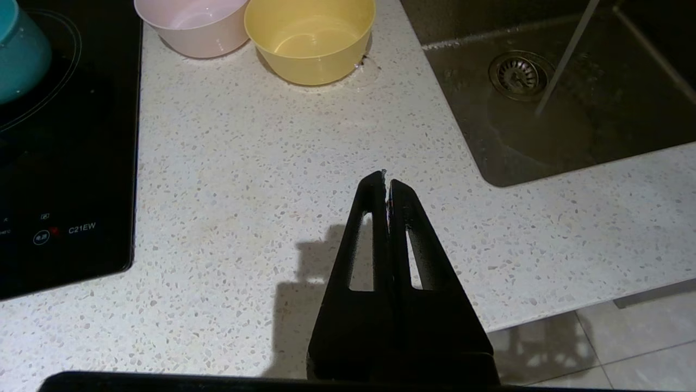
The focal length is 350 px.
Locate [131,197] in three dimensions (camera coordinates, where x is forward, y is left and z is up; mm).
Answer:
(306, 189, 2)

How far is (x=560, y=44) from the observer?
675 millimetres

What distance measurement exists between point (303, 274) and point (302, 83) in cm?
18.4

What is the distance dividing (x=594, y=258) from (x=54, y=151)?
473mm

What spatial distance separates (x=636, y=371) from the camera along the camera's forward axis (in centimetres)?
91.3

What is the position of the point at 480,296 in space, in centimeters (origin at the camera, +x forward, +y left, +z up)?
(25.7, -9.6, -7.0)

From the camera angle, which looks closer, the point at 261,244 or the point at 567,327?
the point at 261,244

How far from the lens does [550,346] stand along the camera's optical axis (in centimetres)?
94.9

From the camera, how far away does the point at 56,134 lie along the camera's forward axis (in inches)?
13.27

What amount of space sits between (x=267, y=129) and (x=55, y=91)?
23.2 cm

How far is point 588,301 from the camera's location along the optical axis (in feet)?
0.826

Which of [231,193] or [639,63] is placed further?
[639,63]

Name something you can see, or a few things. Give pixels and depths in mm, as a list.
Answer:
- blue bowl (19,51): 338 mm

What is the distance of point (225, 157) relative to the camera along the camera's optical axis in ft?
1.055

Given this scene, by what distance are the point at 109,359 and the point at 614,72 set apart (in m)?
0.832

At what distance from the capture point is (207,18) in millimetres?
396

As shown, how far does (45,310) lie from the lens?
273mm

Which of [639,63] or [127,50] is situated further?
[639,63]
